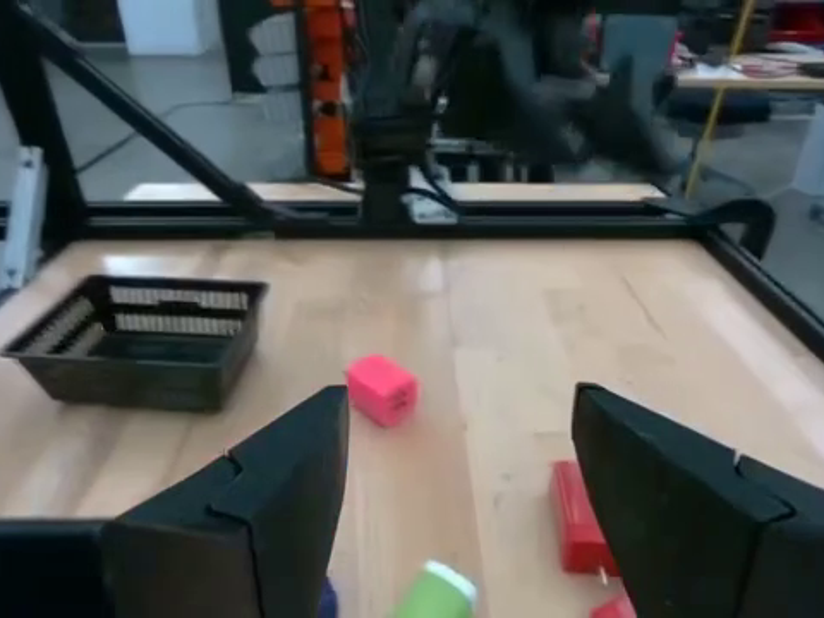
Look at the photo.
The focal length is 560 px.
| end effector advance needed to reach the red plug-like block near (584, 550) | 127 mm. |
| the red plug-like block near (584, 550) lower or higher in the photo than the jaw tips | Lower. |
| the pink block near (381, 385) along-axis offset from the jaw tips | 240 mm. |
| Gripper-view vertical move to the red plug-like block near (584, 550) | Down. |
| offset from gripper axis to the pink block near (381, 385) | Left by 28 mm; down by 123 mm. |
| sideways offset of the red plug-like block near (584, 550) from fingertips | Right by 81 mm. |
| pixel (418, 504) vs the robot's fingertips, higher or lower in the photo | Lower. |
